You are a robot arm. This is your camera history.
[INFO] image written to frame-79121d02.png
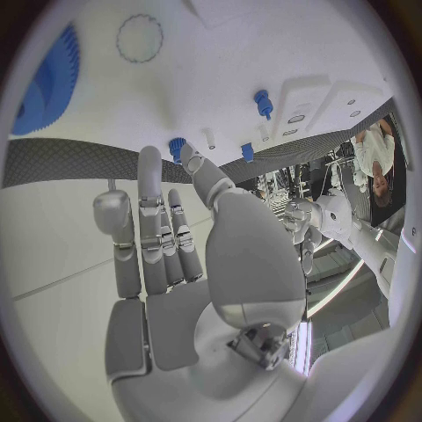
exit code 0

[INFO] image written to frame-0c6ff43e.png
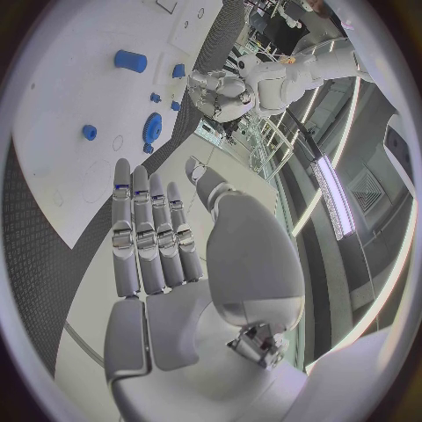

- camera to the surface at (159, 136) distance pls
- 0.319 metres.
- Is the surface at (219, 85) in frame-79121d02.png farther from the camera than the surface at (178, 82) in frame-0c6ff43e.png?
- No.
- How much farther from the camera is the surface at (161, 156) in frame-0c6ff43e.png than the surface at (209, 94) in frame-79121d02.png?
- 0.349 metres.
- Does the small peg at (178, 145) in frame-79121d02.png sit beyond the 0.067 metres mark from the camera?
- Yes.
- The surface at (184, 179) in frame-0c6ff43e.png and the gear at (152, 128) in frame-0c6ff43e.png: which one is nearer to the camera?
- The gear at (152, 128) in frame-0c6ff43e.png.
